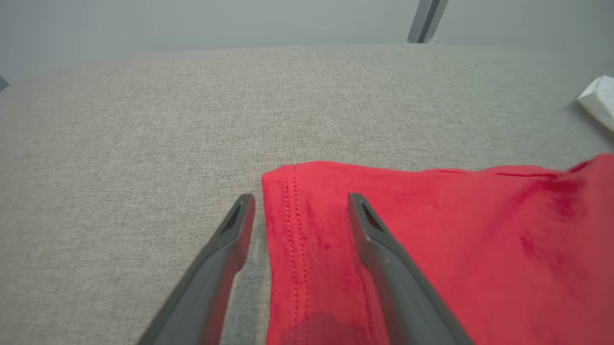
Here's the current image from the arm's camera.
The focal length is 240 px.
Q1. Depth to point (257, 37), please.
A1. 46.8cm

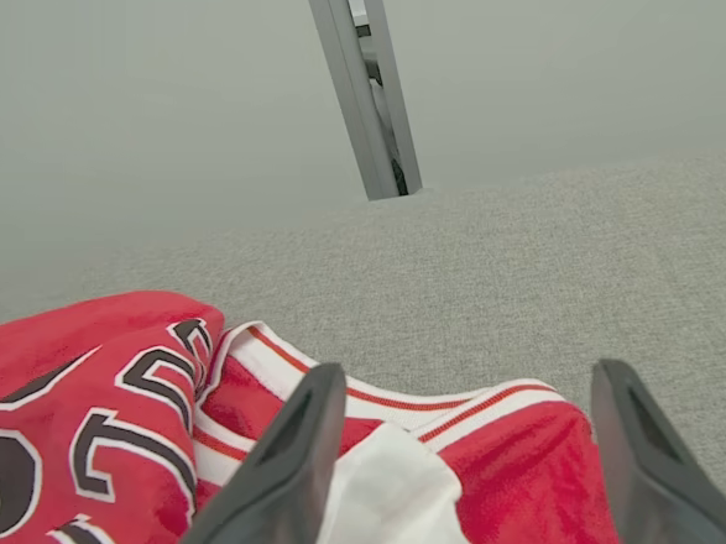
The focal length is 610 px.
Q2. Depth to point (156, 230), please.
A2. 71.5cm

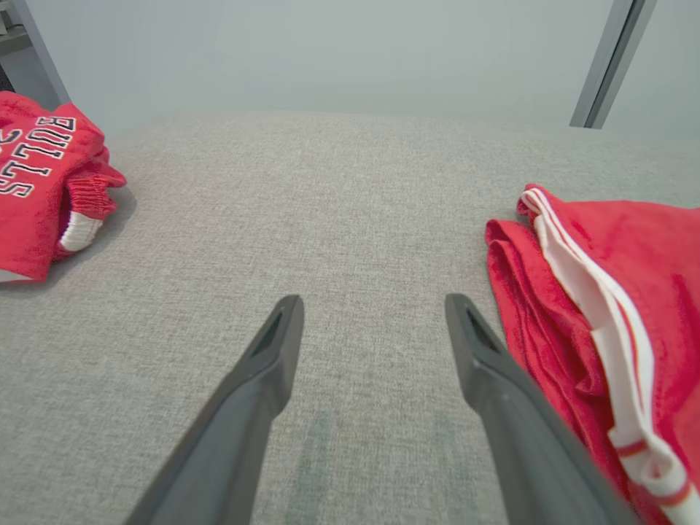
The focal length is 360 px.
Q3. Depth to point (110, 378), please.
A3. 16.3cm

